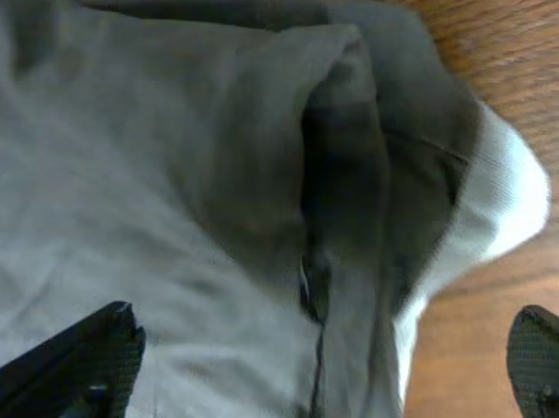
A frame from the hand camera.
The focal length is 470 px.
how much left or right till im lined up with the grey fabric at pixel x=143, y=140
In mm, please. left: 55 mm
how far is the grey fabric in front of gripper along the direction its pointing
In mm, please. about 59 mm
